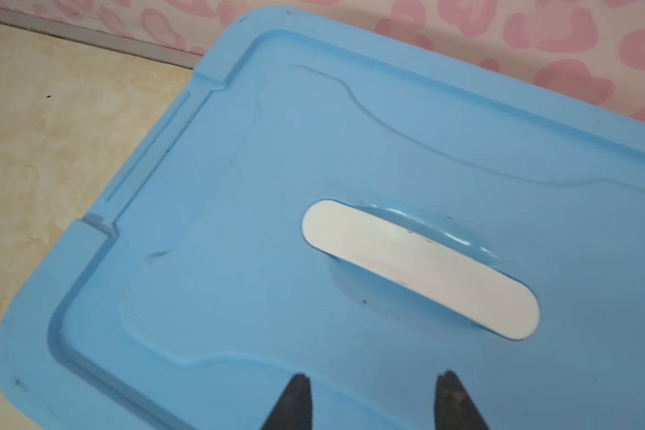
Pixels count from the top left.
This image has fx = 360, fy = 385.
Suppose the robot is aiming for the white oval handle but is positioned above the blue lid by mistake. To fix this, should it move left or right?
right
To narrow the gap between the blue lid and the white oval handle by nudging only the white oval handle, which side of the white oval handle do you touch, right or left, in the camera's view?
right
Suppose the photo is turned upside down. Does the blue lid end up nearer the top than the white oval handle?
yes
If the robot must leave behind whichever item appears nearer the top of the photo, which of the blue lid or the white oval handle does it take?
the blue lid
